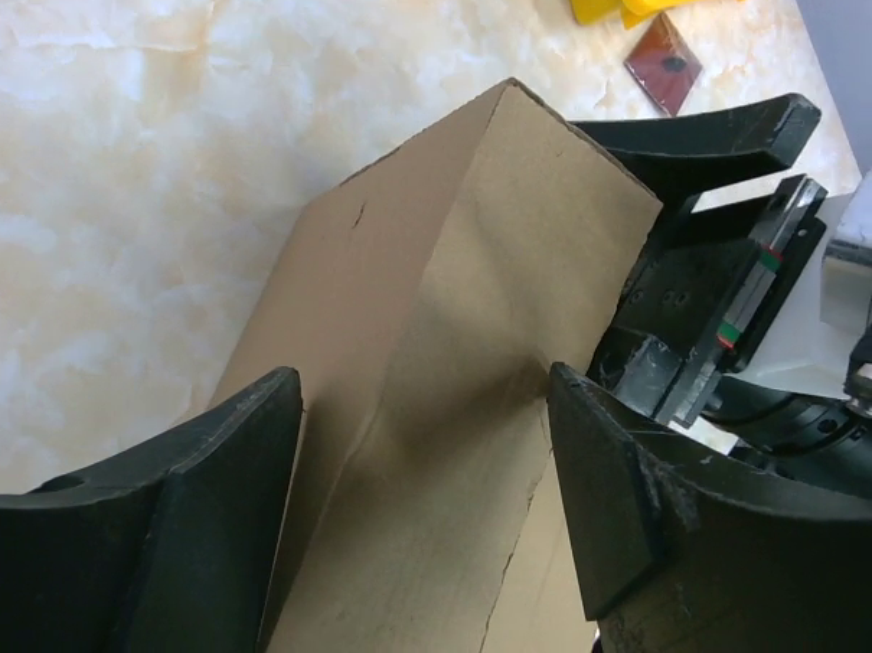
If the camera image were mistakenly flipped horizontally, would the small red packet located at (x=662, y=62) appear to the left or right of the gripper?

left

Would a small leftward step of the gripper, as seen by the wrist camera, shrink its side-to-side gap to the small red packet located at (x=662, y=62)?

no

